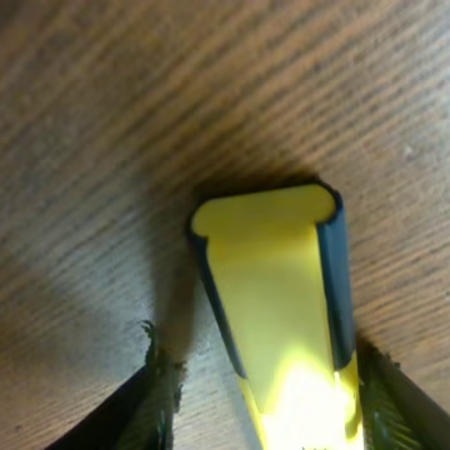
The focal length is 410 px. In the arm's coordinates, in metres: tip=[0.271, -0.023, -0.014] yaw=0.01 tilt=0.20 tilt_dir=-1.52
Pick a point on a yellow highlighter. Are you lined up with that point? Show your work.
Yellow highlighter: at (266, 235)
Where the gripper would land: (269, 372)
Error right in the image ≈ -0.001 m
Error up in the image ≈ 0.048 m
Image right, in the arm's axes = (cos(yaw), sin(yaw)) = (cos(0.01), sin(0.01)) = (1.000, 0.010)
Image up, in the arm's axes = (-sin(yaw), cos(yaw)) = (-0.010, 1.000)
Move = error right × image right + error up × image up = -0.001 × (1.000, 0.010) + 0.048 × (-0.010, 1.000) = (-0.001, 0.048) m
New position = tip + move = (0.271, -0.023) + (-0.001, 0.048) = (0.270, 0.025) m
Length of the move = √((-0.001)² + 0.048²) = 0.048 m
Lined up (within 0.02 m)? 0.048 ≥ 0.02, so no
